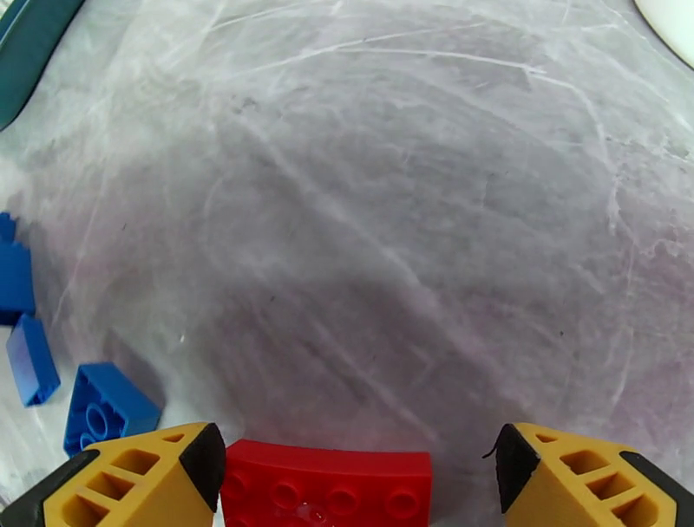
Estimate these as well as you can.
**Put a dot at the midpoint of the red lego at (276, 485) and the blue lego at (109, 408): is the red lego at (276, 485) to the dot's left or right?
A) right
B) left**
A

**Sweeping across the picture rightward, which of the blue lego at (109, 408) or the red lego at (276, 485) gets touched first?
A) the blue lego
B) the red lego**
A

